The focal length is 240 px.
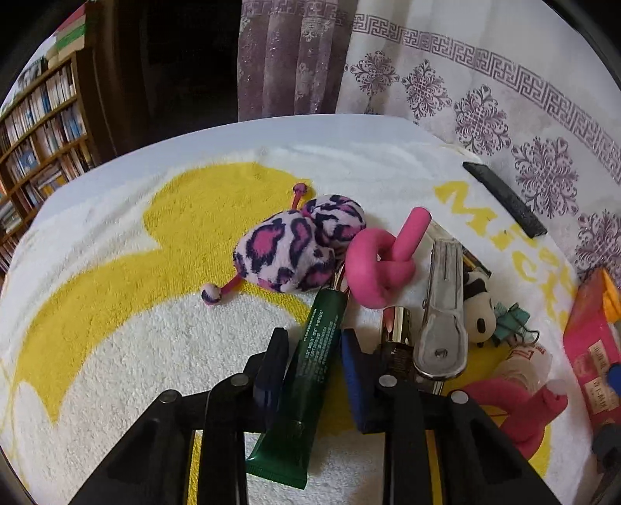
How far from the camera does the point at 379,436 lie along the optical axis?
0.097 metres

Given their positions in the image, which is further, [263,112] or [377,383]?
[263,112]

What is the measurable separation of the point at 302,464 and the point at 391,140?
39.4 centimetres

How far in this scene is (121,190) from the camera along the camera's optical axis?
7.75 inches

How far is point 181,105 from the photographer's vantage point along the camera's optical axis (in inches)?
80.89

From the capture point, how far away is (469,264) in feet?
0.522

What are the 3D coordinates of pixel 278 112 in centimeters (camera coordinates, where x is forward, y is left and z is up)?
(48.1, 8.8, 39.1)

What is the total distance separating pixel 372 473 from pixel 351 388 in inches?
2.31

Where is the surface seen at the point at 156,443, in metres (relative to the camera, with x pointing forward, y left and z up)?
(0.044, 0.045, -0.048)

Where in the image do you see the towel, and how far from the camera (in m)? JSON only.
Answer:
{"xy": [135, 349], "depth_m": 0.108}

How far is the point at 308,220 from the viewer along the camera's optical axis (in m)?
0.126

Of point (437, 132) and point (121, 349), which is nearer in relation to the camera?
point (121, 349)

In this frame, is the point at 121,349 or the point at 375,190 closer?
the point at 121,349

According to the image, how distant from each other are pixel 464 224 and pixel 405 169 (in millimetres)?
98

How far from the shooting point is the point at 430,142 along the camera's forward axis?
34.7cm

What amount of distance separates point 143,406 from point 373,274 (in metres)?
0.143

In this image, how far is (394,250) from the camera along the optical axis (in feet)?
0.467

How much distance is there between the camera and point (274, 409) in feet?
0.235
